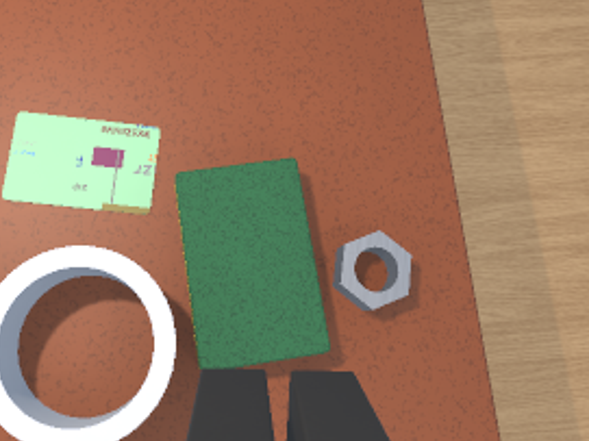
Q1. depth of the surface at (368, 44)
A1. Approximately 44.2 centimeters.

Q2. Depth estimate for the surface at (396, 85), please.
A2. It's 44.0 centimeters away.

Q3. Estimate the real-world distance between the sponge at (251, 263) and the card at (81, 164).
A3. Roughly 11.7 centimeters.

